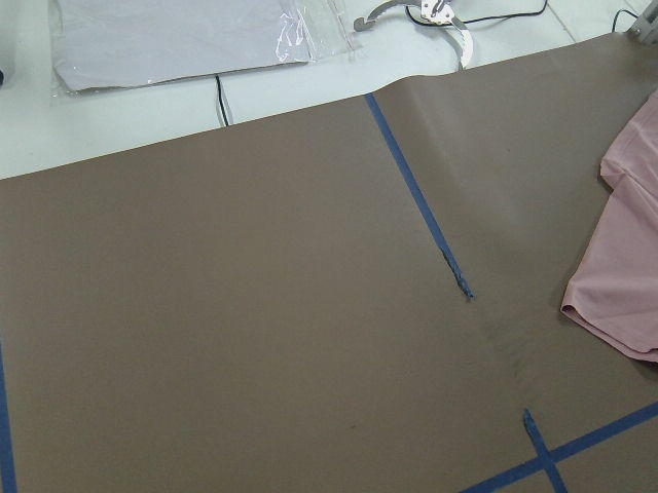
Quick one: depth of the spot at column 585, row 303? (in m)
In this image, the depth of the spot at column 585, row 303 is roughly 0.452 metres.

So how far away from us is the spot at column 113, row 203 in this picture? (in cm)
The spot at column 113, row 203 has a depth from the camera of 45.6 centimetres.

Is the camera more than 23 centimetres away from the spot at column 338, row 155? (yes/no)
Yes.

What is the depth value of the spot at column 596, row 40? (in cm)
In camera coordinates, the spot at column 596, row 40 has a depth of 59.9 centimetres.

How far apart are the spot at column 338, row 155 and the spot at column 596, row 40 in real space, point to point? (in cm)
Between the spot at column 338, row 155 and the spot at column 596, row 40, the distance is 38.0 centimetres.

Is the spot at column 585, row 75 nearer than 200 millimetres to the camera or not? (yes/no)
No.

